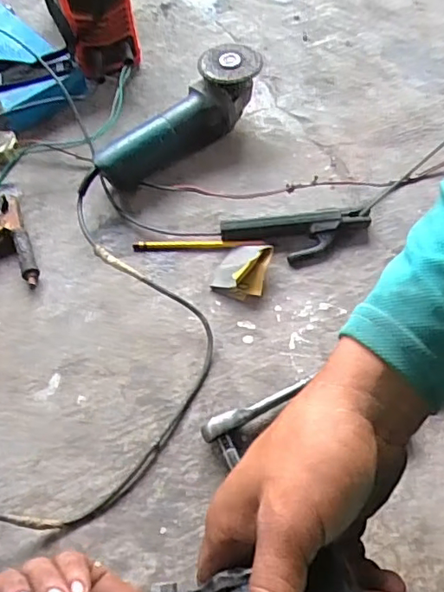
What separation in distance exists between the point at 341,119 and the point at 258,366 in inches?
17.26

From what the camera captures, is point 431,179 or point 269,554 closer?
point 269,554

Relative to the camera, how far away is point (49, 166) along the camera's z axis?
819 mm

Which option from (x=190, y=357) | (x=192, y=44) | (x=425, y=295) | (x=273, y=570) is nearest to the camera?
(x=273, y=570)

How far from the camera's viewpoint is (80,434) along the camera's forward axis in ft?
2.001

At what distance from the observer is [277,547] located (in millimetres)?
234

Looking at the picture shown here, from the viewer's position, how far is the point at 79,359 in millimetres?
658

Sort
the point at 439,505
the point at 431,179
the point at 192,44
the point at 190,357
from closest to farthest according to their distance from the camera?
the point at 439,505 → the point at 190,357 → the point at 431,179 → the point at 192,44

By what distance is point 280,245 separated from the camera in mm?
715

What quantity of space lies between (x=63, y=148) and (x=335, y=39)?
51.1 cm

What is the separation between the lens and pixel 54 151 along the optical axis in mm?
819

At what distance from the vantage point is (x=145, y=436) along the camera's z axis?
602mm

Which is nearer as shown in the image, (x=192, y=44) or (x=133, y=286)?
(x=133, y=286)

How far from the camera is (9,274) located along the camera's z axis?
72.4cm

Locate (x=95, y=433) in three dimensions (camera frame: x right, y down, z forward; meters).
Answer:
(-0.136, 0.147, 0.609)

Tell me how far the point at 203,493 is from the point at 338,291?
286mm

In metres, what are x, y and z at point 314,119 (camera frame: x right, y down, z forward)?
(0.144, -0.274, 0.860)

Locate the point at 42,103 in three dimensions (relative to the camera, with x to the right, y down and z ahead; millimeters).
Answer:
(-258, -278, 809)

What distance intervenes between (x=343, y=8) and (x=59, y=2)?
506 millimetres

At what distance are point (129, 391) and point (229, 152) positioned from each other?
0.388 meters

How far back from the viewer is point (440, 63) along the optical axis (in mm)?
938

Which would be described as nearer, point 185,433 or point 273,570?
point 273,570

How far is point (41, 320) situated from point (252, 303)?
258 millimetres
